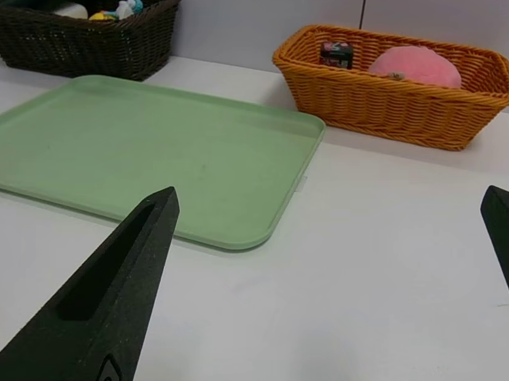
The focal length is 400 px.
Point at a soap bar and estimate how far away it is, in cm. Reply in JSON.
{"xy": [336, 50], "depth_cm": 48.8}
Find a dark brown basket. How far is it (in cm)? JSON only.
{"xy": [52, 44], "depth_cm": 56.6}
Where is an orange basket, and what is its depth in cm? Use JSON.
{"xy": [404, 110], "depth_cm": 47.7}
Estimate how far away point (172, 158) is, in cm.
44.8
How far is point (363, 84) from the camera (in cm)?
45.0
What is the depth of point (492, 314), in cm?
30.5
